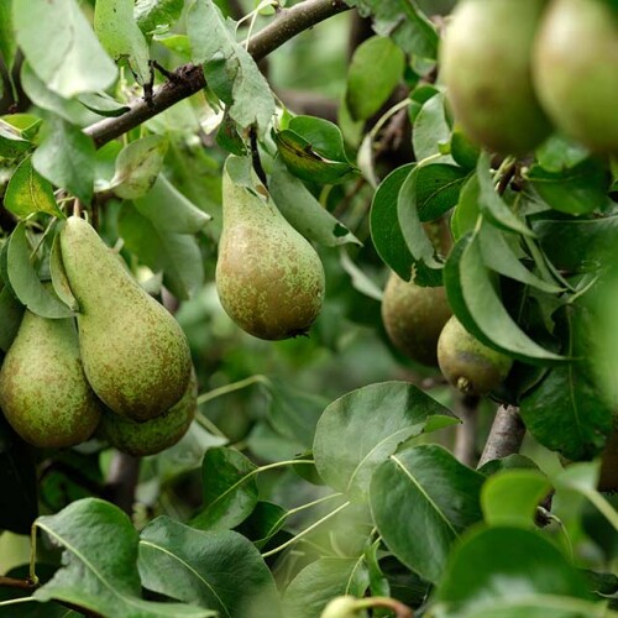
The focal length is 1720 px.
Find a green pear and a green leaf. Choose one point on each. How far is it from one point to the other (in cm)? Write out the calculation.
Green pear: pixel (122, 330), depth ~ 97.1 cm
Green leaf: pixel (570, 396), depth ~ 86.4 cm
Gap across the image ~ 23.9 cm
Depth gap = 97.1 - 86.4 = 10.7 cm
Distance = sqrt(gap across the image**2 + depth gap**2) = sqrt(23.9**2 + 10.7**2) = 26.2 cm
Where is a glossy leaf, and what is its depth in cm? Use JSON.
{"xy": [371, 431], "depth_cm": 93.7}
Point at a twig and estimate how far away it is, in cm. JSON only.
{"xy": [503, 435], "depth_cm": 99.4}
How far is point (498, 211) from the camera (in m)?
0.809
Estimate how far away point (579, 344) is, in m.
0.868
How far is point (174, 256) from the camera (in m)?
1.151
